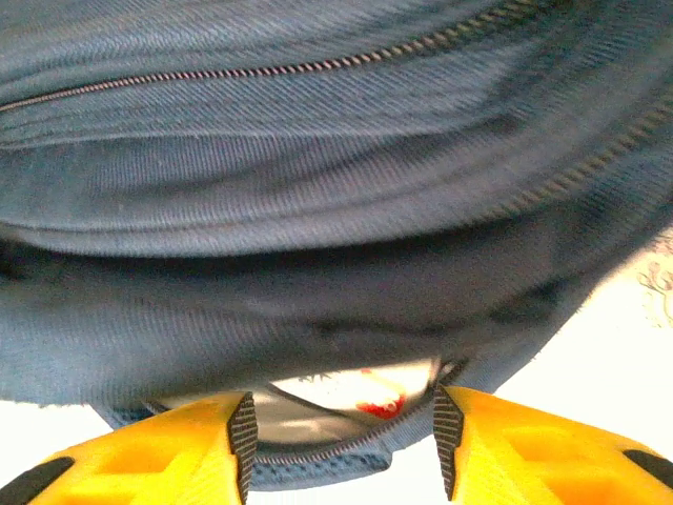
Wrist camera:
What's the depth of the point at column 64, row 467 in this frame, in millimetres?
From the viewpoint of this photo, the point at column 64, row 467 is 61 mm away.
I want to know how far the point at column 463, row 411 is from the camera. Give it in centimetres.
The point at column 463, row 411 sits 7.6 cm from the camera.
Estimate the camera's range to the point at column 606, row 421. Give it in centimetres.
The estimated depth of the point at column 606, row 421 from the camera is 15.1 cm.
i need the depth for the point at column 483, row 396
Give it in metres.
In camera coordinates, the point at column 483, row 396 has a depth of 0.085 m.
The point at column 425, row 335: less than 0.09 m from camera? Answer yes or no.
No.
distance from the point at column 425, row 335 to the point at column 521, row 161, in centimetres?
The direct distance between the point at column 425, row 335 and the point at column 521, row 161 works out to 5.6 cm.
